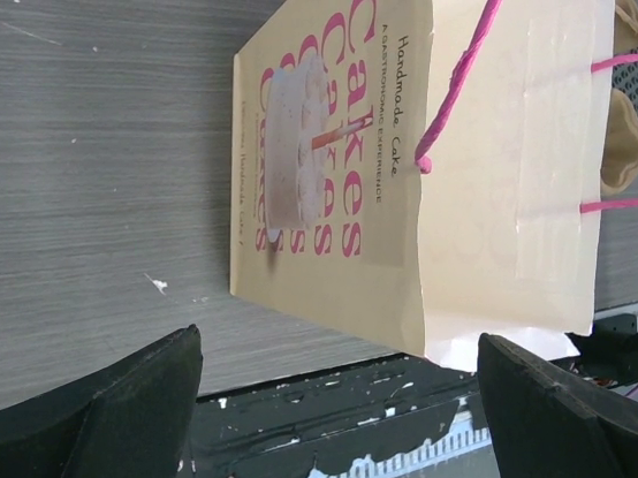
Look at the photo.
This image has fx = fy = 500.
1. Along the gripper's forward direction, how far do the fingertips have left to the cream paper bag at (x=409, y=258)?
I'd say 5.6 cm.
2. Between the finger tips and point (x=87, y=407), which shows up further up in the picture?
In the picture, the finger tips appear further up.
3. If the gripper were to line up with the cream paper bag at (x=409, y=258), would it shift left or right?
The cream paper bag at (x=409, y=258)? right.
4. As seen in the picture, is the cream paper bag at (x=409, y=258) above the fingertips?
Yes.
